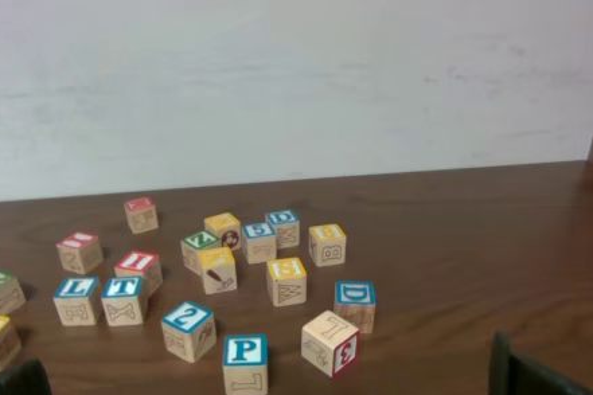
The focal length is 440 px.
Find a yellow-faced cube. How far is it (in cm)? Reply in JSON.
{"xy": [287, 270], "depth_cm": 38.1}
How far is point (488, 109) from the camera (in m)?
0.61
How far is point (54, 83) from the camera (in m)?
0.54
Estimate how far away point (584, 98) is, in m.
0.62
